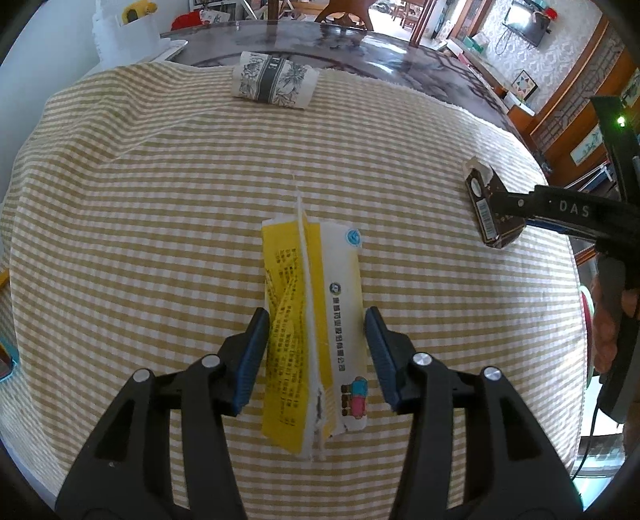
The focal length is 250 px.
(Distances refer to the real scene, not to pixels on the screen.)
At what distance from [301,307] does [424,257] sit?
0.359 ft

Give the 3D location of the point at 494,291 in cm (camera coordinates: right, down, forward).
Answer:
(14.7, 3.4, 16.6)

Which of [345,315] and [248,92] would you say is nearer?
[345,315]

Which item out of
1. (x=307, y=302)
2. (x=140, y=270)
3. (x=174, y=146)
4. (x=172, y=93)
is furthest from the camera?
(x=172, y=93)

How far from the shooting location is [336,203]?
17.5 centimetres

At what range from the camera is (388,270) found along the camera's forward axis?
0.160m

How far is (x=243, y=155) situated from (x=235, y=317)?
12.6cm

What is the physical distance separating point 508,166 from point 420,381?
0.317 meters

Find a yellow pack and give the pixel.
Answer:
[312,340]

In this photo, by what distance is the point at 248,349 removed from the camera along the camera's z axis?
86 millimetres

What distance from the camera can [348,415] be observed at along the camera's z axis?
104 millimetres

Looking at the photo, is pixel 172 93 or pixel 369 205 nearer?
pixel 369 205

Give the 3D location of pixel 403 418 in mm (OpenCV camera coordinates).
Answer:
(53, 105, 122)

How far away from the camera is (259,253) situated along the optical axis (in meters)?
0.152

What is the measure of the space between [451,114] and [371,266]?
0.265m

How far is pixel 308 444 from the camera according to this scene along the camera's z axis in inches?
3.27

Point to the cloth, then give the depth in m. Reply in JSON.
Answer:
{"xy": [160, 240], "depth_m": 0.145}

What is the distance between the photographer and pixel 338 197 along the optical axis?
17.7 cm

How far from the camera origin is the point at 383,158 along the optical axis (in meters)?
0.201
